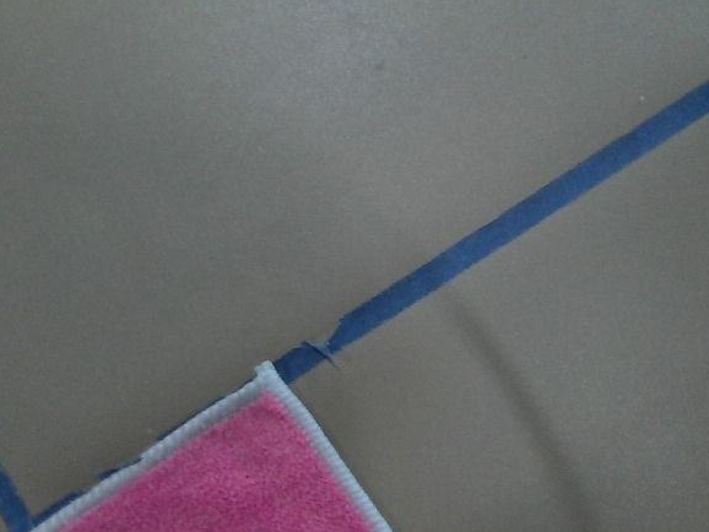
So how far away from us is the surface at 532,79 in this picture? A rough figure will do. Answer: about 212 millimetres
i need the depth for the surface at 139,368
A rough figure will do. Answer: about 209 millimetres
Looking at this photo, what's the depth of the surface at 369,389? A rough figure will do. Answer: about 206 millimetres
